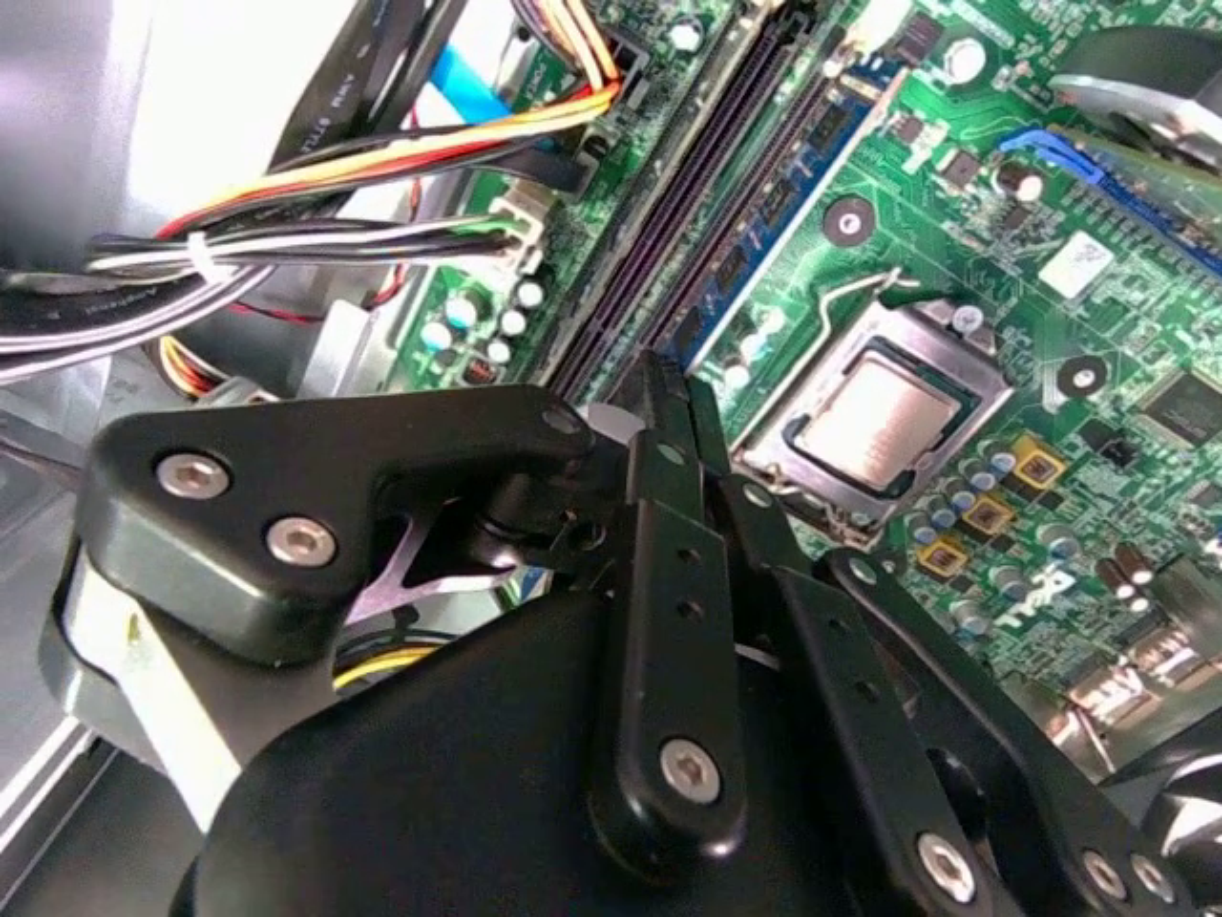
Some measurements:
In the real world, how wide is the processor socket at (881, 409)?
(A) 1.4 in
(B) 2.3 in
(B)
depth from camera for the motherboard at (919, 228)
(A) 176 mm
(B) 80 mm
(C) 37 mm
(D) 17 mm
(A)
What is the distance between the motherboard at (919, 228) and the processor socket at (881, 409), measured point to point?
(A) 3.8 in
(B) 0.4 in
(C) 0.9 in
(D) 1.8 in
(D)
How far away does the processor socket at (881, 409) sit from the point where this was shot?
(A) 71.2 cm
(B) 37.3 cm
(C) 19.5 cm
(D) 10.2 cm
(C)
